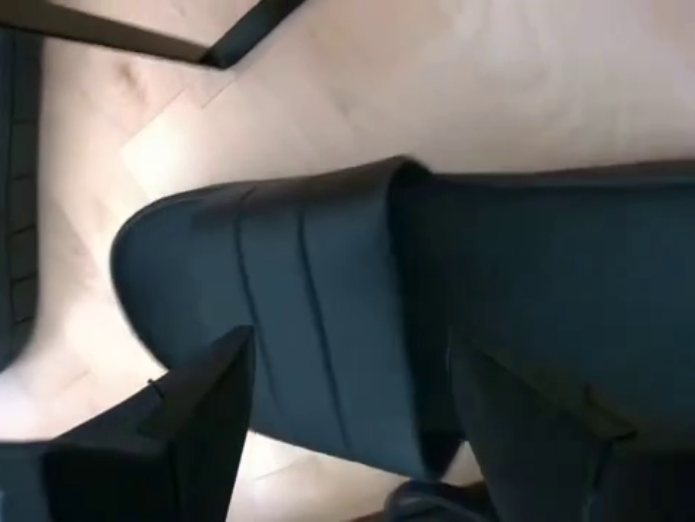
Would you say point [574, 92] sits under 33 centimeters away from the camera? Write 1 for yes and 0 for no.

1

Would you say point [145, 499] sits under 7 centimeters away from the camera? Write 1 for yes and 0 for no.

1

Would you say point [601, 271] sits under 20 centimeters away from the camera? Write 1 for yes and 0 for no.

1

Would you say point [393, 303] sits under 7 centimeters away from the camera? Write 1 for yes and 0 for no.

0

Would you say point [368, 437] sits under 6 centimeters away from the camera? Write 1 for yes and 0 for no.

0

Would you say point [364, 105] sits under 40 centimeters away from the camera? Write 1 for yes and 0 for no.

1

